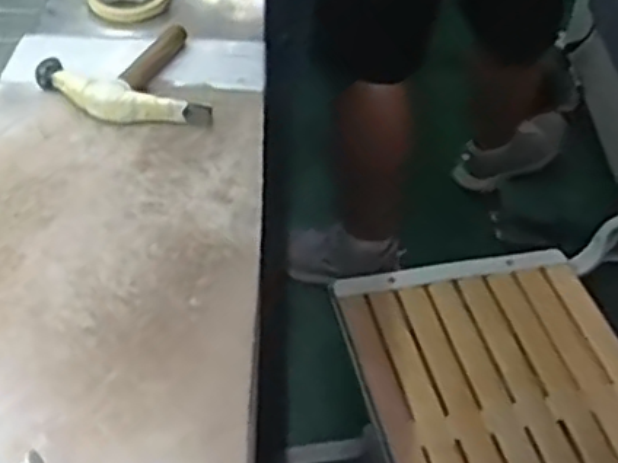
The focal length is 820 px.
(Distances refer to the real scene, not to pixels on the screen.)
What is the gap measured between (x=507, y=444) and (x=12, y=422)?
502 mm

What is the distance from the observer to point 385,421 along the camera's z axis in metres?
0.843

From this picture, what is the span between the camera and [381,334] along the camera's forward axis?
912 mm

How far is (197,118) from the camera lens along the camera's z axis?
2.323ft

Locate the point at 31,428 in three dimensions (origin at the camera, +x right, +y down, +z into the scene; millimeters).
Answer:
(-172, 121, 498)

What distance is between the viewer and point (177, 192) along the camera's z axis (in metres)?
0.647

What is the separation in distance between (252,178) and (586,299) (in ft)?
1.509

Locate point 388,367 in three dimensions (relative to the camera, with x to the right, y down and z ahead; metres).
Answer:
(0.078, 0.139, 0.881)

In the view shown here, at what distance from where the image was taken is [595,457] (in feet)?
2.702

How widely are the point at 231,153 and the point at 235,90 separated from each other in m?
0.083

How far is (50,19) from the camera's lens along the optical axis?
85.5 cm

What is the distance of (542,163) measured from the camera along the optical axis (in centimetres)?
180.8

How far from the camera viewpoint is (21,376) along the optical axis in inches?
20.50

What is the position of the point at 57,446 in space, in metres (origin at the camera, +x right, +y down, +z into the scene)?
(-0.154, 0.130, 0.493)

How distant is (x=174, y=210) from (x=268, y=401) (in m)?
0.802

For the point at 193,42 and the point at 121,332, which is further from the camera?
the point at 193,42

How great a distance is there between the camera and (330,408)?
4.674ft

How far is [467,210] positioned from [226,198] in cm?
106.8

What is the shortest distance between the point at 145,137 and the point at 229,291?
0.187m
